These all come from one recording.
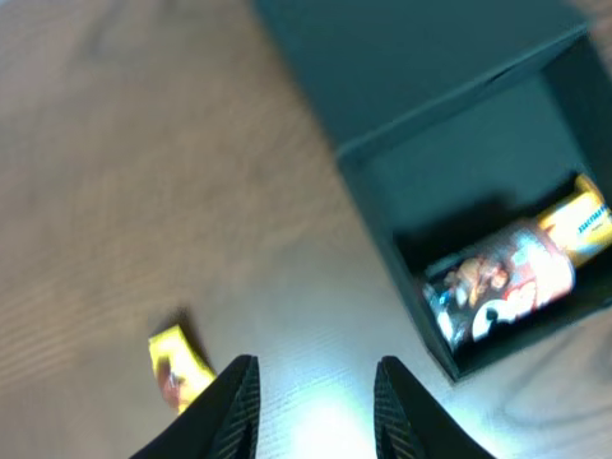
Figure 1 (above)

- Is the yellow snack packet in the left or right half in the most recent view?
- right
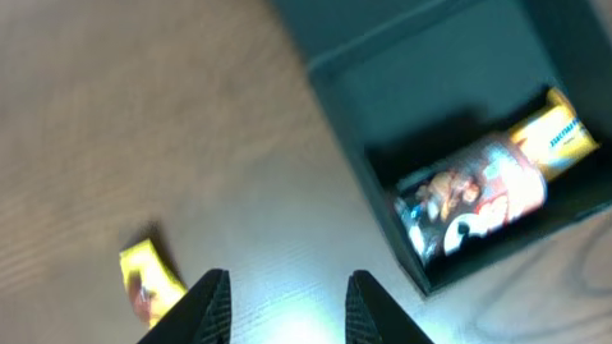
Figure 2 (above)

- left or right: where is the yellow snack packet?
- right
